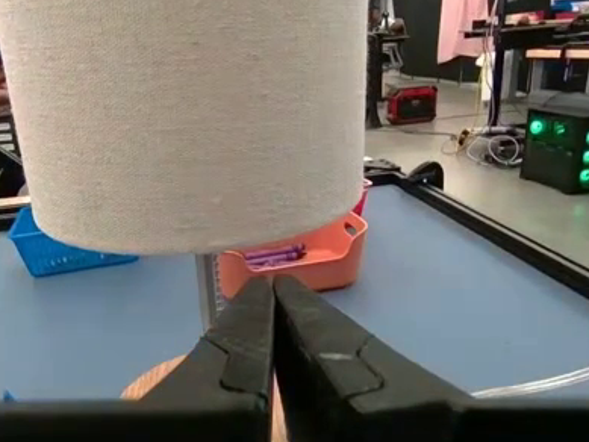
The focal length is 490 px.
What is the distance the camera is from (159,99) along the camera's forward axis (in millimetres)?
151

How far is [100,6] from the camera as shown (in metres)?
0.14

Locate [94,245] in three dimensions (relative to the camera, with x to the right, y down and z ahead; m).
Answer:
(-0.073, 0.009, 0.173)

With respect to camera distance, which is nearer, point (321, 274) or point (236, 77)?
point (236, 77)

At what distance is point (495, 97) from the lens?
3900 mm

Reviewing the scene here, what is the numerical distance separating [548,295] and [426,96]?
4965 mm

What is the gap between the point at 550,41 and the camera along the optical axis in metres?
3.52

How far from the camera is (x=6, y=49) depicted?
162 millimetres

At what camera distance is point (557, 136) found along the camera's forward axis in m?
3.26

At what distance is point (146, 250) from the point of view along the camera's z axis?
16.8 cm

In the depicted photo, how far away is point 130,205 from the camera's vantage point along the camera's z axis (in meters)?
0.16

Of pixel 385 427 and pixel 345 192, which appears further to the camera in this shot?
pixel 345 192

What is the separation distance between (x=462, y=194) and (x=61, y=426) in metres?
3.49

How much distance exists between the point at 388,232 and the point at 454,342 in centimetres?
23.8

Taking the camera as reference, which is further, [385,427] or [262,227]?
[262,227]

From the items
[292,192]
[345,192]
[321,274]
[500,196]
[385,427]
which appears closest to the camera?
[385,427]

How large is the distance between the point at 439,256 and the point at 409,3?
4.87 meters

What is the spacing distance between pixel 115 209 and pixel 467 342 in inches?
13.11

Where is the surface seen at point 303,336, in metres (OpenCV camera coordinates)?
(0.001, 0.018, 0.079)

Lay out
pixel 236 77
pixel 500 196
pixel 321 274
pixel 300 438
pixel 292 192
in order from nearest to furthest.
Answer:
pixel 300 438 < pixel 236 77 < pixel 292 192 < pixel 321 274 < pixel 500 196

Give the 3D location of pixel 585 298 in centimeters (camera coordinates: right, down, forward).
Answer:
(25.3, 6.9, 47.6)

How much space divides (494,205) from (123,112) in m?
3.20

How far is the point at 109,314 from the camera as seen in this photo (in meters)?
0.46
